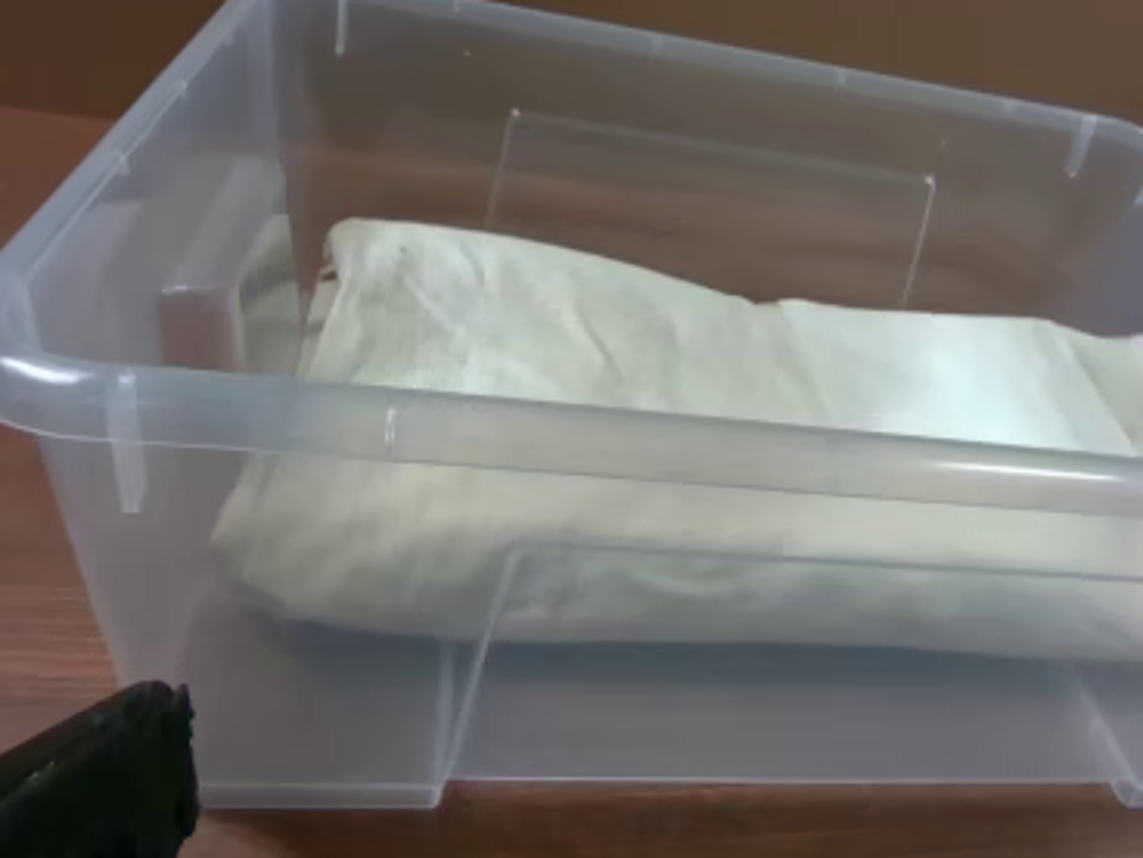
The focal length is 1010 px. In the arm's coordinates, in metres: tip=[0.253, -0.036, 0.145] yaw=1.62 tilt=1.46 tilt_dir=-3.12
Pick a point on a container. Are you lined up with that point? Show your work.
Container: at (768, 175)
Spot straight below the gripper: below the picture
Gap right in the picture ≈ 0.050 m
Gap up in the picture ≈ 0.343 m
Picture right, in the arm's axes = (cos(yaw), sin(yaw)) = (cos(1.62), sin(1.62)) = (-0.049, 0.999)
Picture up, in the arm's axes = (-sin(yaw), cos(yaw)) = (-0.999, -0.049)
Move = gap right × picture right + gap up × picture up = 0.050 × (-0.049, 0.999) + 0.343 × (-0.999, -0.049) = (-0.345, 0.033) m
Target = tip + move = (0.253, -0.036) + (-0.345, 0.033) = (-0.092, -0.003) m
Length of the move = √((-0.345)² + 0.033²) = 0.347 m
Lined up (within 0.02 m)? 0.347 ≥ 0.02, so no
